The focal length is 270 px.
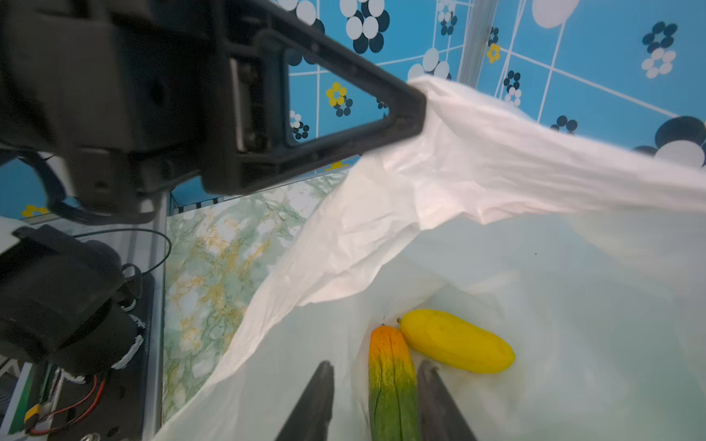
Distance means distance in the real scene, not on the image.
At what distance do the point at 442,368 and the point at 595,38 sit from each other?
57.8cm

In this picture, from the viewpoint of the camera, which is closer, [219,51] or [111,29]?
[111,29]

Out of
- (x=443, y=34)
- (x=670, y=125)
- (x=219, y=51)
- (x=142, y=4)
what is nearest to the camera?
(x=142, y=4)

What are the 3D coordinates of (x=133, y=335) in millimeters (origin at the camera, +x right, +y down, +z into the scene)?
(-241, 119, 321)

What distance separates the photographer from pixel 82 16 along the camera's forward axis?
68 mm

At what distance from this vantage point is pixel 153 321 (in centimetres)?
35.2

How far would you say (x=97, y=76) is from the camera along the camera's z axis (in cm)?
7.1

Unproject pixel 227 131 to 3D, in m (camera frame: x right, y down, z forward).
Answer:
(-0.043, -0.029, 0.099)

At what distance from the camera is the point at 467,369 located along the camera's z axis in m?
0.28

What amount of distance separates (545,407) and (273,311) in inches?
12.35

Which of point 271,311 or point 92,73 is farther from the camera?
point 271,311

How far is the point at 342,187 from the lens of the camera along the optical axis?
0.12 meters

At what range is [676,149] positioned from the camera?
38.0 cm

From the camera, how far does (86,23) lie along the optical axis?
2.65 inches

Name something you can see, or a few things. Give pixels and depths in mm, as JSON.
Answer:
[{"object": "green fruit", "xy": [391, 404], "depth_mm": 247}]

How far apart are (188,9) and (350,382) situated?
1.031 ft

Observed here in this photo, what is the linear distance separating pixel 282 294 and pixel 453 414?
8.2 centimetres

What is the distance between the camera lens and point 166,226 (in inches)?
19.17
